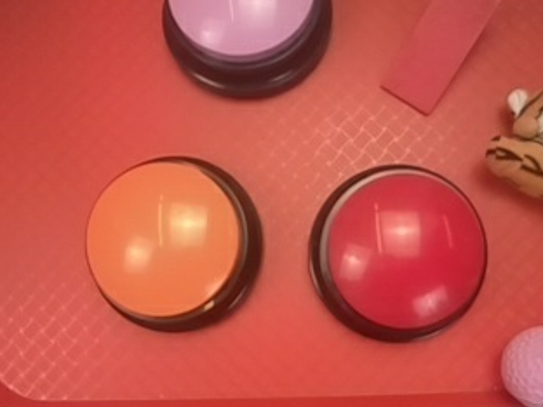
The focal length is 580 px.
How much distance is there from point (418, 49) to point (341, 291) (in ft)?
0.435

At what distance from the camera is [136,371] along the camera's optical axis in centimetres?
28.9

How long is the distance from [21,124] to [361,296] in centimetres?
20.2

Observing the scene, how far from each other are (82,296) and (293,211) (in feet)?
0.383

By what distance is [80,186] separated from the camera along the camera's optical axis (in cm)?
31.0

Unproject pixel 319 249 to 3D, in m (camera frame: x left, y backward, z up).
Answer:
(-0.022, -0.275, -0.022)

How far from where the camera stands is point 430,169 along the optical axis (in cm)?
29.8

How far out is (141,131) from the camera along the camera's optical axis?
31.3 cm

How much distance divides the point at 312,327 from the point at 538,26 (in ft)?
0.669

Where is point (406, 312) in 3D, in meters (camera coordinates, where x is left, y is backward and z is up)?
(-0.062, -0.260, -0.050)

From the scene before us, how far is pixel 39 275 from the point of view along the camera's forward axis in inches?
11.91

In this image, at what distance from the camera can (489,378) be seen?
276 mm

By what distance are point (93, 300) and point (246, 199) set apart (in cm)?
9.4

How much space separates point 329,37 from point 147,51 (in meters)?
0.098

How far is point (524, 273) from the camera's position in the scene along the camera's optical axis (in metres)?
0.285

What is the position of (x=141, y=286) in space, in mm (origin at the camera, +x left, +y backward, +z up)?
(60, -268, -38)

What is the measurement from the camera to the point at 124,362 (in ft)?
0.954

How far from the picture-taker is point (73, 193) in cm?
31.0
